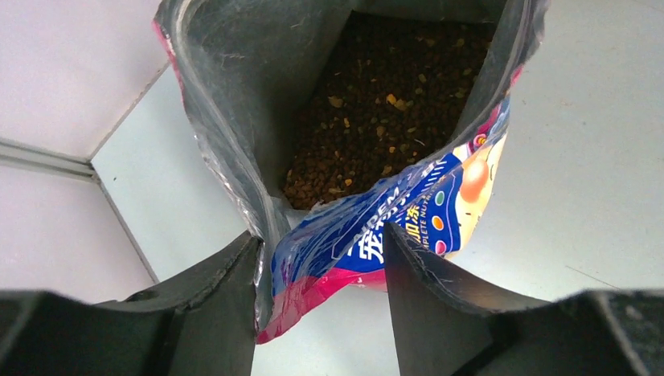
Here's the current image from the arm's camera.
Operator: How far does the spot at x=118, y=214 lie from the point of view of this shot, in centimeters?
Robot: 59.0
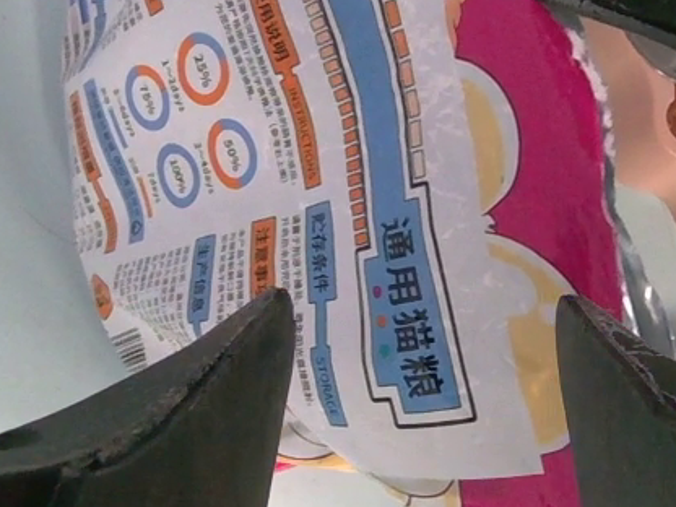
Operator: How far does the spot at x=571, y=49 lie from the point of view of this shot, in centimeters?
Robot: 15.3
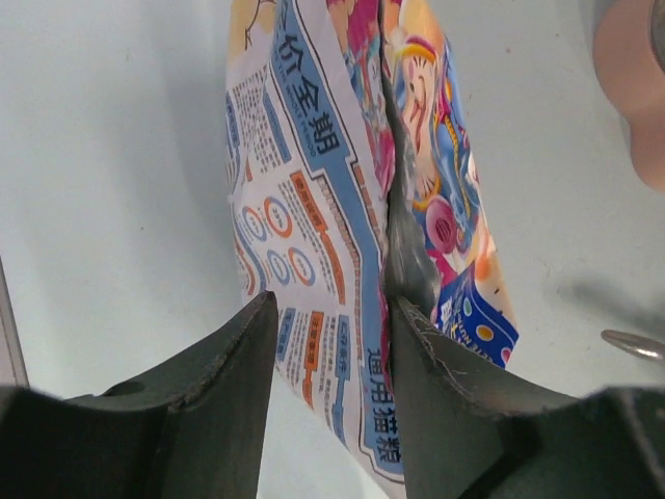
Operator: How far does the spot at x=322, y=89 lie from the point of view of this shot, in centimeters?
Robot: 17.3
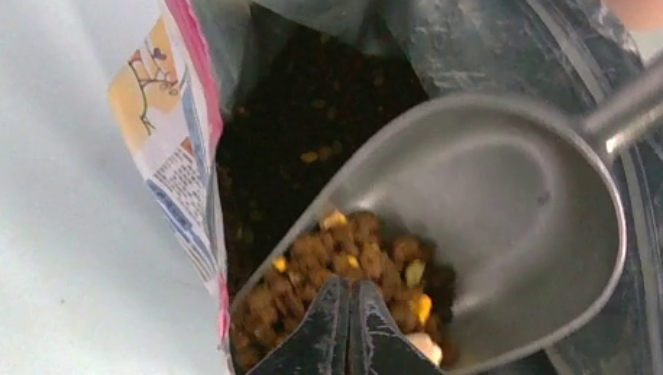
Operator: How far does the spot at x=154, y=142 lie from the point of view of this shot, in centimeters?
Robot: 32.2
